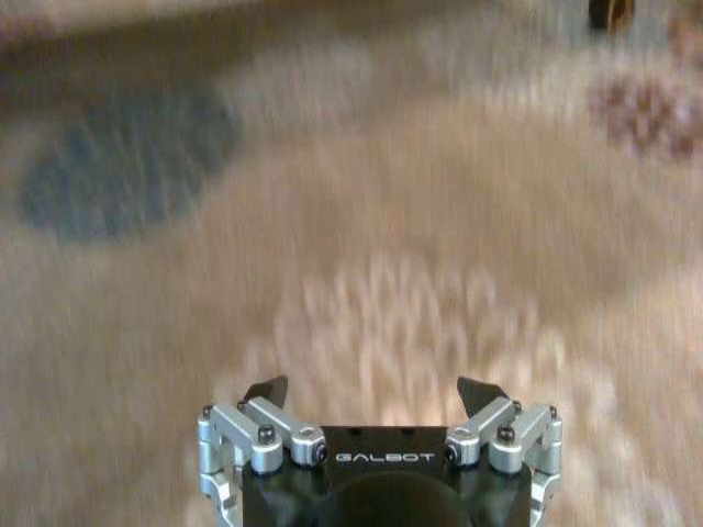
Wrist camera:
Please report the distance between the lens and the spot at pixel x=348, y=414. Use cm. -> 35.2
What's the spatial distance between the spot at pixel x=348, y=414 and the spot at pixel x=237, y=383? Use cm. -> 12.0
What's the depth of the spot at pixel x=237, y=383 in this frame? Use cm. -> 37.4
